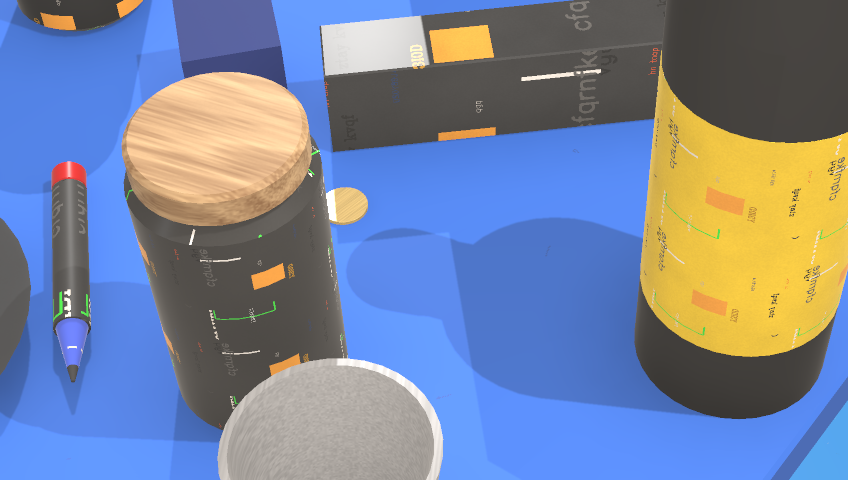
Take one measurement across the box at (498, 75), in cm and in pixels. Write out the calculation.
Actual size ~ 5.7 cm
Opposite edges: (491, 8), (504, 133)
Size in pixels = sqrt((504 - 491)**2 + (133 - 8)**2) = 126 px
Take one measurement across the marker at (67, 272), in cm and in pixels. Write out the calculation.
Actual size ~ 1.5 cm
Opposite edges: (52, 272), (88, 272)
Size in pixels = 88 - 52 = 36 px
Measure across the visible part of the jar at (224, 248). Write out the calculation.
Actual size ~ 6.6 cm
Opposite edges: (146, 270), (328, 219)
Size in pixels = sqrt((328 - 146)**2 + (270 - 219)**2) = 189 px
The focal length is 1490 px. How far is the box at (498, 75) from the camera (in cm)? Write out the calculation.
Distance from the camera = focal length * actual size / size in pixels = 1490 * 5.7 / 126 = 67.4 cm
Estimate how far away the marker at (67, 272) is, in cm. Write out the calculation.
Distance from the camera = focal length * actual size / size in pixels = 1490 * 1.5 / 36 = 62.1 cm
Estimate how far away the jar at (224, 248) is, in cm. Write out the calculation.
Distance from the camera = focal length * actual size / size in pixels = 1490 * 6.6 / 189 = 52.0 cm
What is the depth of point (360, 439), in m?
0.530
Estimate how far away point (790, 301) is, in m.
0.528
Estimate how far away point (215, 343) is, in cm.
53.6
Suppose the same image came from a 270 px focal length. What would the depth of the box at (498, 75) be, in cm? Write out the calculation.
Distance from the camera = focal length * actual size / size in pixels = 270 * 5.7 / 126 = 12.2 cm
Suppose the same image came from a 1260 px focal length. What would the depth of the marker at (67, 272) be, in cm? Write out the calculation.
Distance from the camera = focal length * actual size / size in pixels = 1260 * 1.5 / 36 = 52.5 cm
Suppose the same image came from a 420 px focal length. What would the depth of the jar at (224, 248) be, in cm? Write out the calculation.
Distance from the camera = focal length * actual size / size in pixels = 420 * 6.6 / 189 = 14.7 cm
